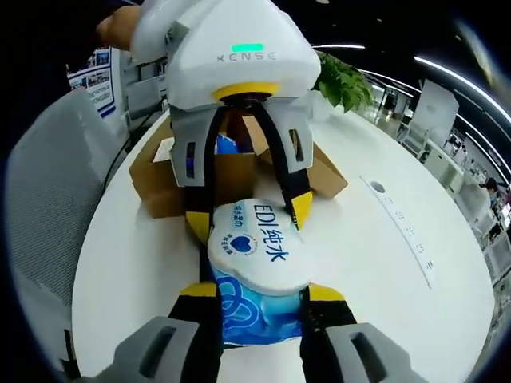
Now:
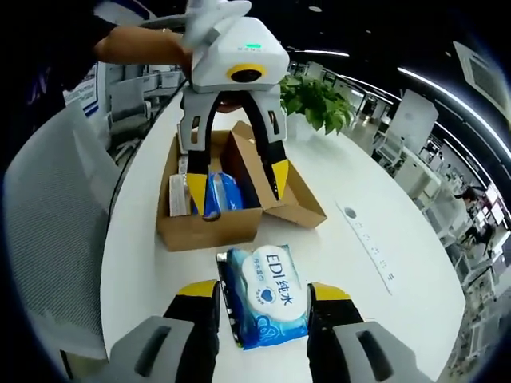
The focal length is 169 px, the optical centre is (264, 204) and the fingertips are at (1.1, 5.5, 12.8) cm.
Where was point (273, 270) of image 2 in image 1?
[260, 218]
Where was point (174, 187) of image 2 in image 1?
[163, 148]
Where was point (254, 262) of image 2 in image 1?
[233, 209]
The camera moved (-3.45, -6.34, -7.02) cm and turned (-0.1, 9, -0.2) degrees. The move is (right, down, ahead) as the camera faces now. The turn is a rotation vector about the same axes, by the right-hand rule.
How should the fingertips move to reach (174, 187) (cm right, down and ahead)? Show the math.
Same point in image 1: (163, 148)
Lens distortion: too large to triangulate
Depth ≈ 27.1 cm
Right of the camera ≈ -16.1 cm
Down from the camera ≈ -3.2 cm
From the fingertips = (right, down, depth) - fingertips = (-16.1, -3.2, 27.1) - (1.1, 5.5, 12.8) = (-17.2, -8.7, 14.3) cm
If I closed now, would that point be between the fingertips? no
